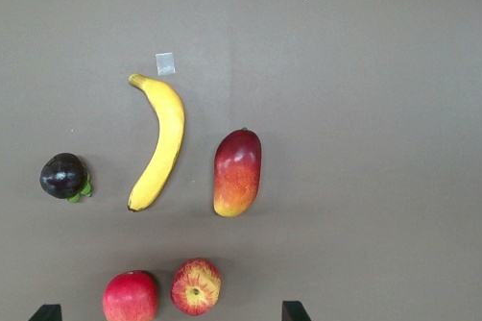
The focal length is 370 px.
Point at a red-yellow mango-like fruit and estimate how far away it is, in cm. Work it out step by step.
Position in the image: (238, 152)
Edges: (236, 216), (238, 130)
Size in pixels = √((238 - 236)² + (216 - 130)²) = 86 px
True size ≈ 11.5 cm
Depth = focal length × true size / size in pixels = 370 × 11.5 / 86 = 49.5 cm
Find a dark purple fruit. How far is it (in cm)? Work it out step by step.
Position in the image: (65, 176)
Edges: (39, 177), (89, 177)
Size in pixels = 89 - 39 = 50 px
True size ≈ 6.4 cm
Depth = focal length × true size / size in pixels = 370 × 6.4 / 50 = 47.4 cm
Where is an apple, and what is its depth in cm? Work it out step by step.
Position in the image: (196, 286)
Edges: (189, 314), (203, 258)
Size in pixels = √((203 - 189)² + (314 - 258)²) = 58 px
True size ≈ 7.6 cm
Depth = focal length × true size / size in pixels = 370 × 7.6 / 58 = 48.5 cm
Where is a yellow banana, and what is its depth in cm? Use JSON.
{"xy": [163, 99], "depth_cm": 50.2}
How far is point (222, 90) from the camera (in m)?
0.527
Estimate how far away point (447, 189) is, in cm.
54.4
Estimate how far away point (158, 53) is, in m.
0.521
